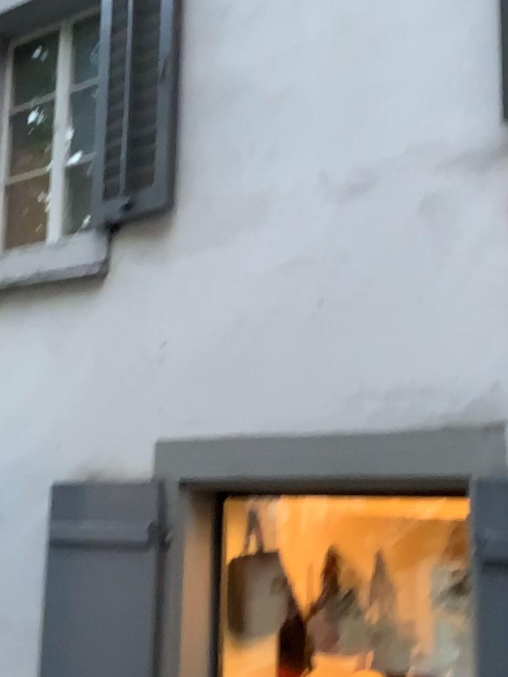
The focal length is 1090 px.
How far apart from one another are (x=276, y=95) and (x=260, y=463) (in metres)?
1.48

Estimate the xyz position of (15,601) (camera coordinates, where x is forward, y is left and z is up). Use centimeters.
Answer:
(504, 107, -118)

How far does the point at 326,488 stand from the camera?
13.4 ft

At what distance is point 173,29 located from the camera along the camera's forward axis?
479 cm

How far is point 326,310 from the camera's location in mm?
4043

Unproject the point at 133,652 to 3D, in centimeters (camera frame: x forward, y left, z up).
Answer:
(436, 47, -121)

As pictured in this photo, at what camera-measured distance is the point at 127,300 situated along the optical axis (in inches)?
188

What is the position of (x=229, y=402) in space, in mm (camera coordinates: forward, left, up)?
(4283, 93, -246)

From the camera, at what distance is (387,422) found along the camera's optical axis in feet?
12.4

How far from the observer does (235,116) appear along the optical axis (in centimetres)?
455

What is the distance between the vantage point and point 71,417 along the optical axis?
4868 millimetres

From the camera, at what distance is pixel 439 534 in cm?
413

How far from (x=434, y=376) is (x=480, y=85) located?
1.03 metres

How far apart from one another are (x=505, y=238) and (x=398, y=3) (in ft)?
3.56

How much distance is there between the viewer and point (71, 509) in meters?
4.67
